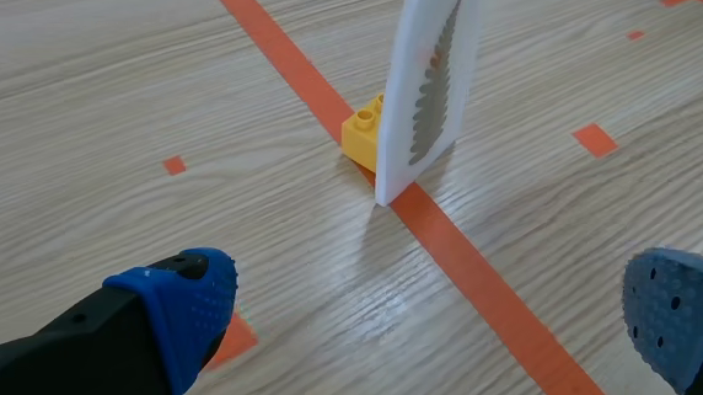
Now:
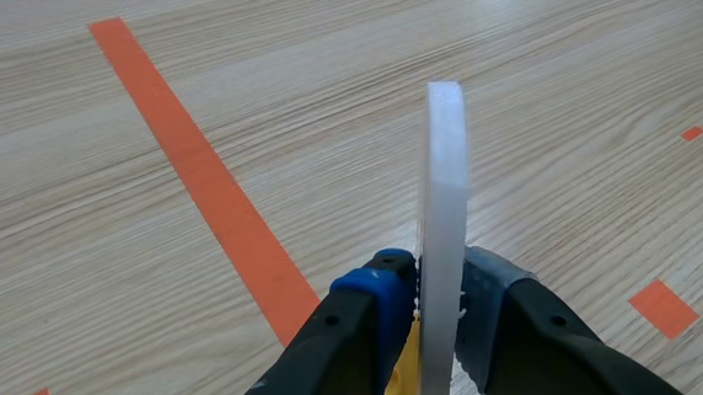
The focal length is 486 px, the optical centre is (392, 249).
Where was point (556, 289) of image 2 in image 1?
[523, 124]
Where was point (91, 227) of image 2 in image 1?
[188, 63]
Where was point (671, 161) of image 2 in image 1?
[616, 52]
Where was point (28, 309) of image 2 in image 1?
[155, 111]
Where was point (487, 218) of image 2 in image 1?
[477, 78]
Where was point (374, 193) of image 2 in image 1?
hidden
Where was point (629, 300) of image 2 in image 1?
[572, 134]
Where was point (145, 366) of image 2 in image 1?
[244, 147]
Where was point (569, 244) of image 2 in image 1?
[535, 98]
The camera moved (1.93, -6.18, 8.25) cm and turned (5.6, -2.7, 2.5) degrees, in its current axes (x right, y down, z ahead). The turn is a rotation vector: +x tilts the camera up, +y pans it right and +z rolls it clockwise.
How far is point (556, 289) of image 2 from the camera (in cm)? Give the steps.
In image 1: (523, 124)
Lens distortion: small
Corrected for the turn = (523, 124) rotated by (-5.6, 2.7, -2.5) degrees = (540, 166)
Shift in y = 166 - 289 = -123 px
Pixels from centre = 166 - 249 = -83 px
Depth = (focal length * move down - pixels from centre * move ahead) / shift = (486 * (-6.18) - (-83) * 8.25) / (-123) = (-3003.48 - (-684.75)) / (-123) = -2318.73 / (-123) = 18.9 cm
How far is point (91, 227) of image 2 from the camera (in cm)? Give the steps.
In image 1: (188, 63)
Lens distortion: small
Corrected for the turn = (188, 63) rotated by (-5.6, 2.7, -2.5) degrees = (214, 127)
Shift in x = 214 - 91 = 123 px
Pixels from centre = 214 - 392 = -178 px
Depth = (focal length * move right - pixels from centre * move ahead) / shift = (486 * 1.93 - (-178) * 8.25) / 123 = (937.98 - (-1468.5)) / 123 = 2406.48 / 123 = 19.6 cm
